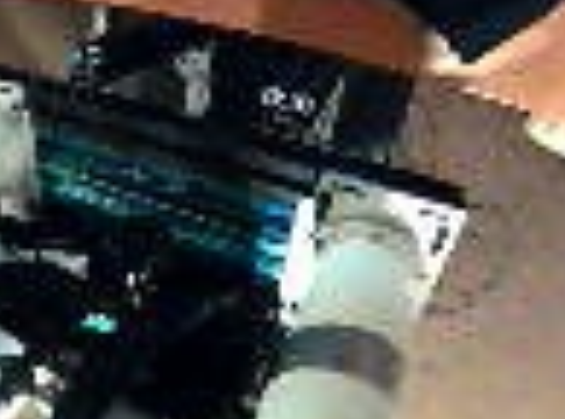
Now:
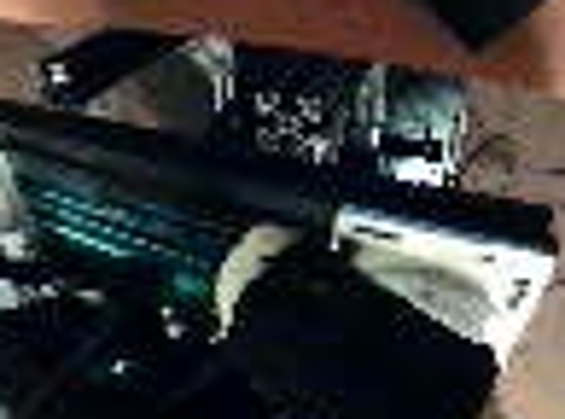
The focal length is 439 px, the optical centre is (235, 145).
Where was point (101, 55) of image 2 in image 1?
[127, 46]
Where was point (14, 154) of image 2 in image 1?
[39, 117]
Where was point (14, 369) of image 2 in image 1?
[14, 307]
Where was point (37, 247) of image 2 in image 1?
[35, 206]
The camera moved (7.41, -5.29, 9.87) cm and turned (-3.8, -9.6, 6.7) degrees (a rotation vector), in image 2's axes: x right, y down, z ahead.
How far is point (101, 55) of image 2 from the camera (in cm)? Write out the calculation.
In image 1: (127, 46)
Lens distortion: small
With the camera's turn undone = (127, 46) rotated by (3.8, 9.6, -6.7) degrees = (189, 27)
Parallax in x = 189 - 101 = 88 px
Pixels from centre = 189 - 235 = -46 px
Depth = (focal length × move right - pixels from centre × move ahead) / parallax = (439 × 7.41 - (-46) × 9.87) / 88 = (3252.99 - (-454.02)) / 88 = 3707.01 / 88 = 42.1 cm
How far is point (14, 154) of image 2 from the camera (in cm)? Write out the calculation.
In image 1: (39, 117)
Lens distortion: too large to triangulate
Depth ≈ 40.8 cm
